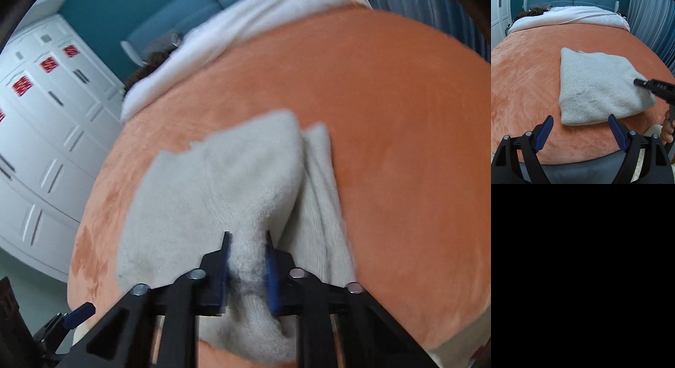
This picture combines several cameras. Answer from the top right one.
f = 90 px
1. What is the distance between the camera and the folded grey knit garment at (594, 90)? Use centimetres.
About 18.1 centimetres from the camera.
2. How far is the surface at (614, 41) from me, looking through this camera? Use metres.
0.505 metres, roughly.
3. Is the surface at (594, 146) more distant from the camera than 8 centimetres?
Yes
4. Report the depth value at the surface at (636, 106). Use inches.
It's roughly 7.2 inches from the lens.
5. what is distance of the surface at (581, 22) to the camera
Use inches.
30.8 inches from the camera.
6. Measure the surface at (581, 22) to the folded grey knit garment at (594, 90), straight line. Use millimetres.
1016 millimetres or so.
